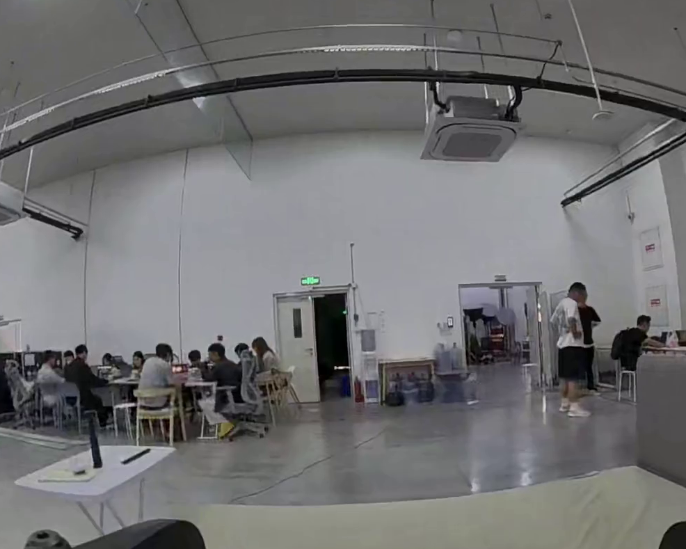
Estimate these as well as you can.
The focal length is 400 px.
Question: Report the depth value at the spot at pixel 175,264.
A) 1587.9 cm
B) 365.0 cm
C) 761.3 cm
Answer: C)

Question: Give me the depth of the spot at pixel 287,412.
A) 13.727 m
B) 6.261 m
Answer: B)

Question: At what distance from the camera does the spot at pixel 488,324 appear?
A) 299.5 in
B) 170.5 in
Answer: A)

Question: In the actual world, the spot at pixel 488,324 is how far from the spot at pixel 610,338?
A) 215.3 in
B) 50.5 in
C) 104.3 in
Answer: C)

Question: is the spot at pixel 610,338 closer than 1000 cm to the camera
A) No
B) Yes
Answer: B)

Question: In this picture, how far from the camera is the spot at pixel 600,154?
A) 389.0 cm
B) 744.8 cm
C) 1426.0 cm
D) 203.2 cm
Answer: B)

